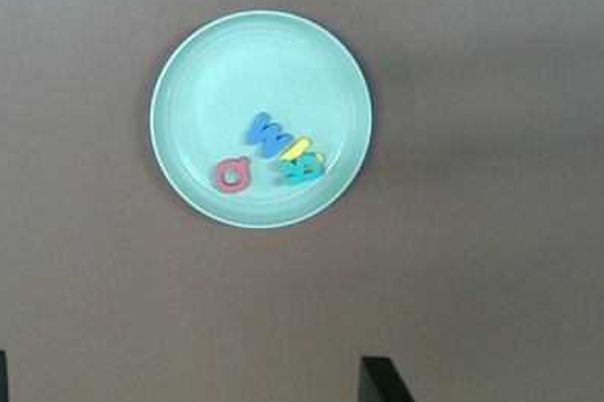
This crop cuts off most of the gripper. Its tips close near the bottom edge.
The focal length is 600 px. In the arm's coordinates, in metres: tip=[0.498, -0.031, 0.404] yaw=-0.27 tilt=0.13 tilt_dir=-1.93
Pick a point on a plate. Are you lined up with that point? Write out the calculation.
Plate: at (262, 117)
Going straight down, the gripper lands at: (215, 133)
Offset right in the image ≈ 0.044 m
Offset up in the image ≈ 0.015 m
Image right, in the arm's axes = (cos(yaw), sin(yaw)) = (cos(-0.27), sin(-0.27)) = (0.964, -0.267)
Image up, in the arm's axes = (-sin(yaw), cos(yaw)) = (0.267, 0.964)
Move = offset right × image right + offset up × image up = 0.044 × (0.964, -0.267) + 0.015 × (0.267, 0.964) = (0.046, 0.003) m
New position = tip + move = (0.498, -0.031) + (0.046, 0.003) = (0.544, -0.028) m
Length of the move = √(0.046² + 0.003²) = 0.046 m
Lined up (within 0.02 m)? 0.046 ≥ 0.02, so no
